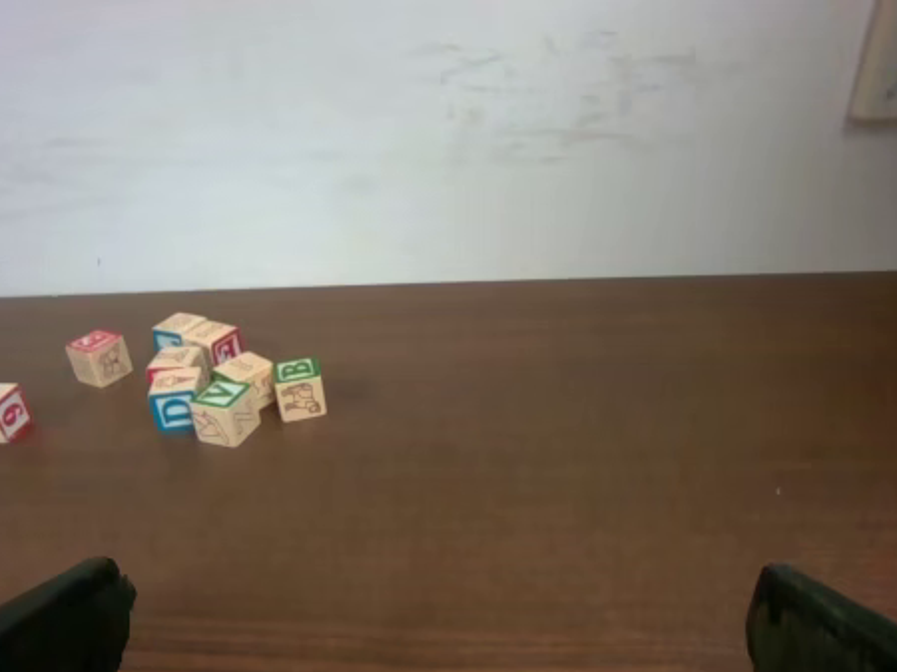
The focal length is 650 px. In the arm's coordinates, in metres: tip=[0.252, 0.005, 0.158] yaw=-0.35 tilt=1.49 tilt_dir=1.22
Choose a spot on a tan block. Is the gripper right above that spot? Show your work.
Tan block: at (248, 369)
Going straight down, the gripper lands: below the image
Offset right in the image ≈ -0.135 m
Offset up in the image ≈ 0.313 m
Image right, in the arm's axes = (cos(yaw), sin(yaw)) = (cos(-0.35), sin(-0.35)) = (0.939, -0.343)
Image up, in the arm's axes = (-sin(yaw), cos(yaw)) = (0.343, 0.939)
Move = offset right · image right + offset up · image up = -0.135 · (0.939, -0.343) + 0.313 · (0.343, 0.939) = (-0.019, 0.340) m
Target = tip + move = (0.252, 0.005) + (-0.019, 0.340) = (0.233, 0.345) m
Length of the move = √((-0.019)² + 0.340²) = 0.341 m
Lined up (within 0.02 m)? 0.341 ≥ 0.02, so no
